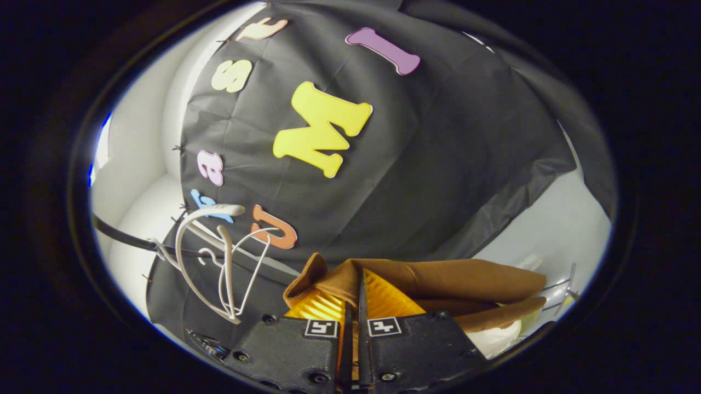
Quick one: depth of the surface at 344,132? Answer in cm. Roughly 59.1 centimeters.
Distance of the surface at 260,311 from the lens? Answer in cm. It's 83.7 centimeters away.
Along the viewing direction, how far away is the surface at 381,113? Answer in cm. Maybe 54.7 centimeters.
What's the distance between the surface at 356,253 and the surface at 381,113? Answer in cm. Roughly 81.6 centimeters.
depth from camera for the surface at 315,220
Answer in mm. 816 millimeters or so.
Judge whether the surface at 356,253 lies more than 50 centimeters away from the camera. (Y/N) Y.
